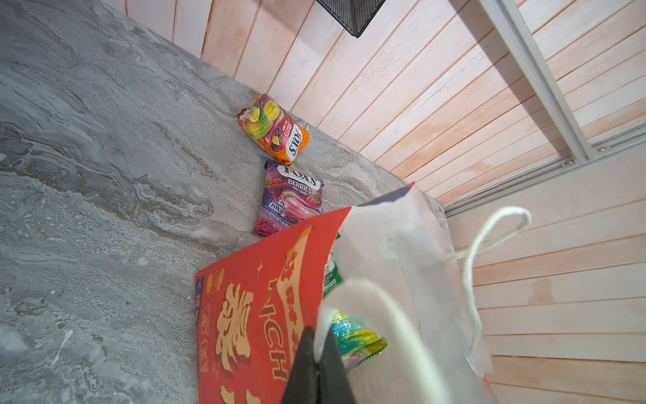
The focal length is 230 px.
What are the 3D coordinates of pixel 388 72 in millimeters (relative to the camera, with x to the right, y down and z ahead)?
(150, -265, 473)

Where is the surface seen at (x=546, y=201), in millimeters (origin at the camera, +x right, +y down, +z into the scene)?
(681, -19, 672)

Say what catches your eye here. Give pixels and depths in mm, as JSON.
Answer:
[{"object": "loose orange packet", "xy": [273, 127], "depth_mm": 432}, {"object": "purple packet", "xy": [290, 199], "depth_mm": 411}]

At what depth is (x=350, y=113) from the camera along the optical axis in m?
0.553

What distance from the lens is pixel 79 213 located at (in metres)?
0.267

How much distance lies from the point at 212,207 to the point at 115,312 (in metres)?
0.164

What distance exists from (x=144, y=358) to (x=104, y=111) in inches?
12.37

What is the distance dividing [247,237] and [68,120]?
270mm

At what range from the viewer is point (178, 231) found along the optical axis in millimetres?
320

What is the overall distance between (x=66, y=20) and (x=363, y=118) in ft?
1.779

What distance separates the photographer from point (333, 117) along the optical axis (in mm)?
563

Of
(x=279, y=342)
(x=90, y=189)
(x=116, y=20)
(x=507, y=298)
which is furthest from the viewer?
(x=507, y=298)

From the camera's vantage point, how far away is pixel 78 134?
0.295 metres

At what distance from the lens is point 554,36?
1.365ft

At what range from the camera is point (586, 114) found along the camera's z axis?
0.542 metres

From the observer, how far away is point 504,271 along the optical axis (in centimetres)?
71.2

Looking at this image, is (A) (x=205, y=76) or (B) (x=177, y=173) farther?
(A) (x=205, y=76)

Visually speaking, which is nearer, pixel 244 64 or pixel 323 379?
pixel 323 379
